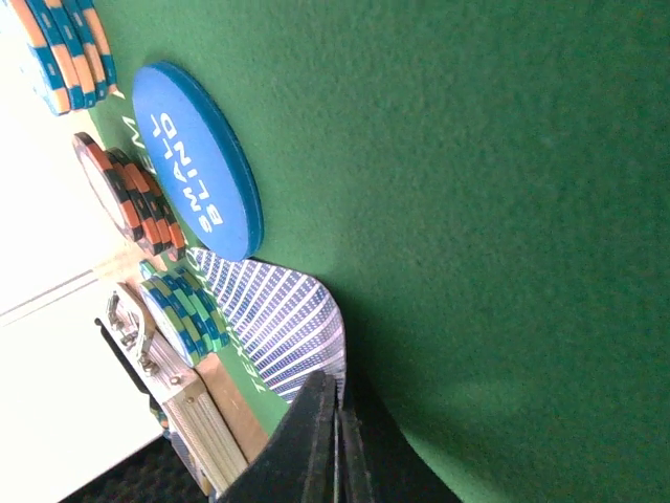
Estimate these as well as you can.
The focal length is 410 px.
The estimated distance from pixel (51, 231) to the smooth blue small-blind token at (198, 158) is 25.2in.
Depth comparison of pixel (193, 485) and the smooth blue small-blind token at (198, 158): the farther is pixel (193, 485).
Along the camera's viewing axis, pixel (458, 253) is 2.0in out.
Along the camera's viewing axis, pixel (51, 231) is 23.5in out.
